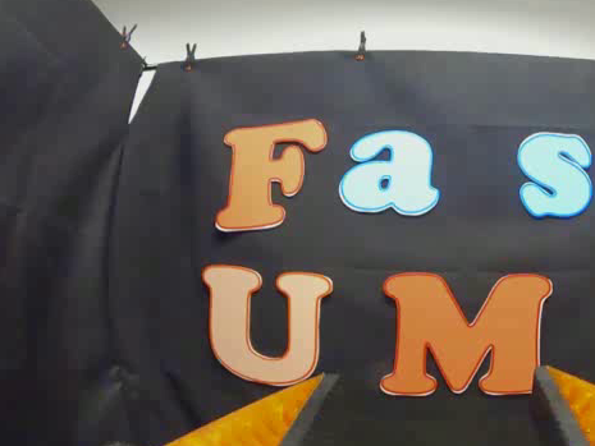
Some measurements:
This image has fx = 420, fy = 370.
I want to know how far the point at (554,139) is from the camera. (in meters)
Depth: 0.724 m.

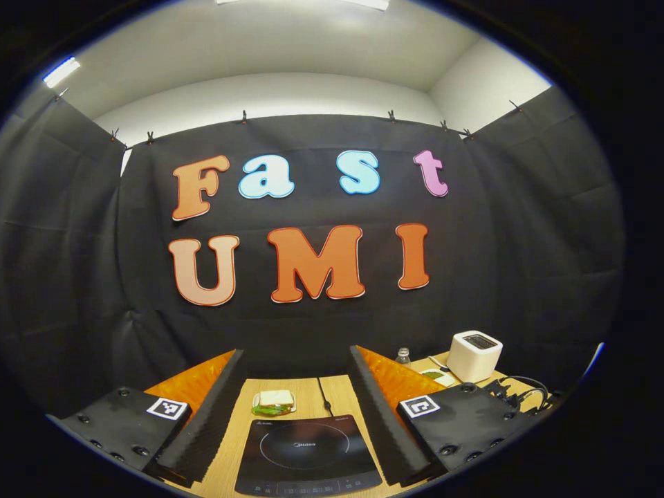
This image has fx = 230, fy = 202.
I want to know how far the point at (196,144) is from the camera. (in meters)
Depth: 0.740 m.

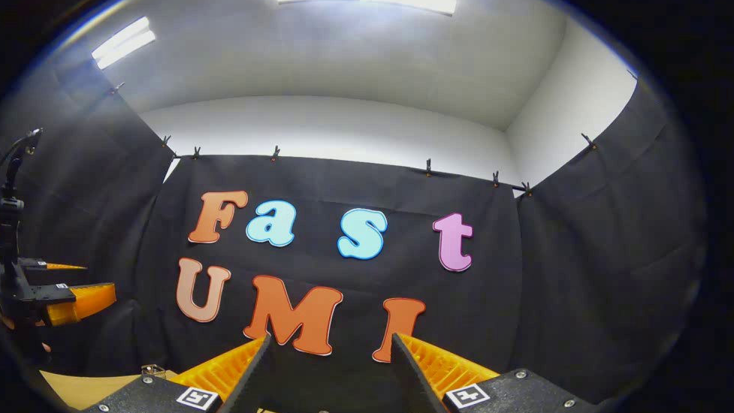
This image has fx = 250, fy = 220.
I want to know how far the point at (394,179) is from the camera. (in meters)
Depth: 1.027 m.

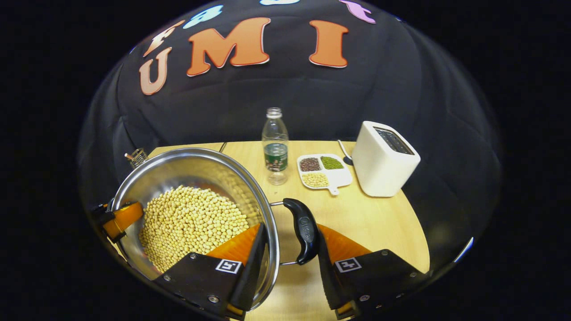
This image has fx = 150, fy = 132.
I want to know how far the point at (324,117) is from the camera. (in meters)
Depth: 0.581 m.

